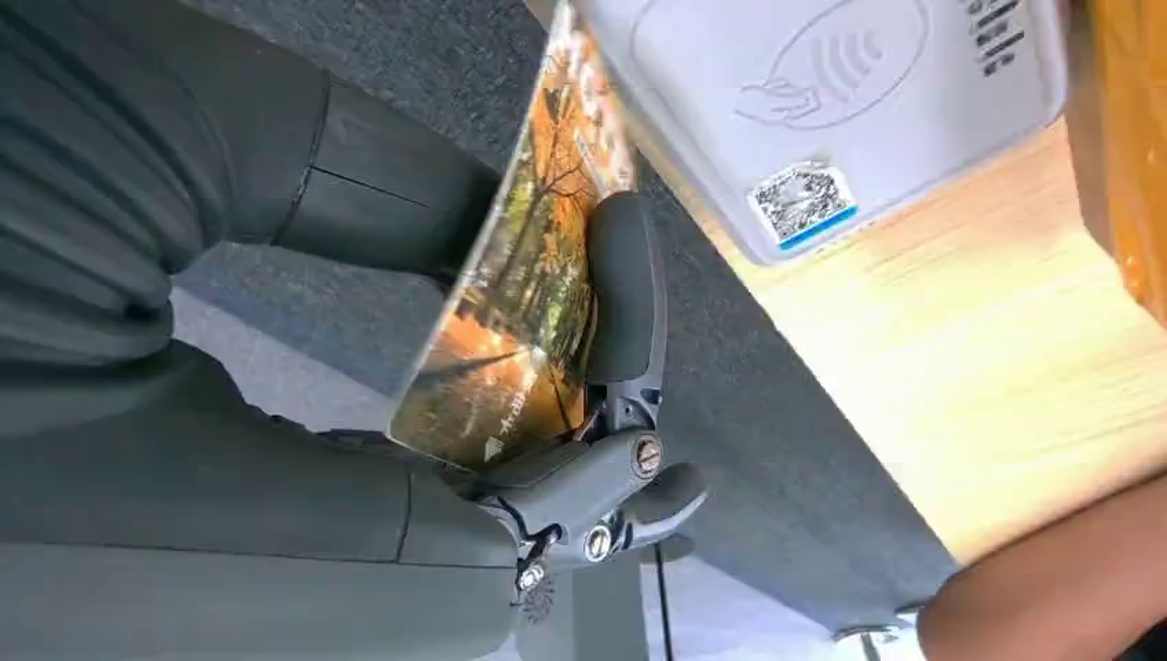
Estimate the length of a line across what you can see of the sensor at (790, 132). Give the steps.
True span ≈ 9.6 cm
Endpoints: (637, 132), (1034, 132)
Span in the image = 1034 - 637 = 397 px
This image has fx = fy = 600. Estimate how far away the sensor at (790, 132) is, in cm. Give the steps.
Depth = focal length · true span / span in the image = 600 · 9.6 / 397 = 14.5 cm
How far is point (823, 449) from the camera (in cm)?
184.4
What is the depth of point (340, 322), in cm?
132.5
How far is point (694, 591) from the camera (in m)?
2.76
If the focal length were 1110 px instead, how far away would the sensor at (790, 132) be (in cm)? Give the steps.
Depth = focal length · true span / span in the image = 1110 · 9.6 / 397 = 26.8 cm
